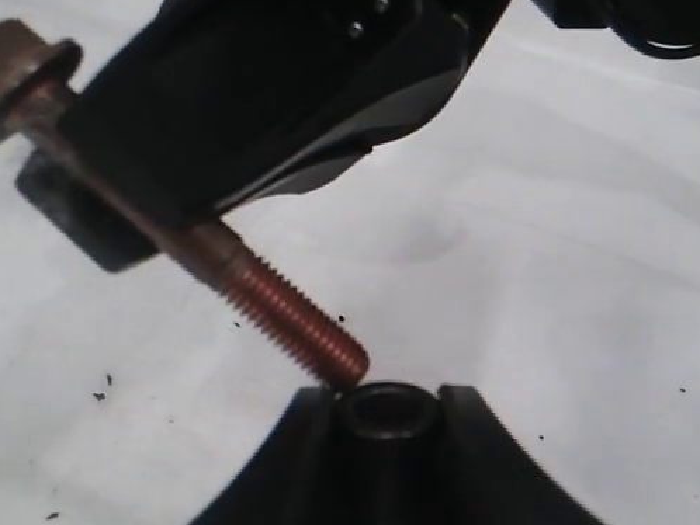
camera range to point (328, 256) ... 35.7 cm
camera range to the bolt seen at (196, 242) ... 11.2 cm
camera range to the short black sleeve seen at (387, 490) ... 10.3 cm
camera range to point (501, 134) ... 50.2 cm
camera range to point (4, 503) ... 22.9 cm
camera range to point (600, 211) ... 44.1 cm
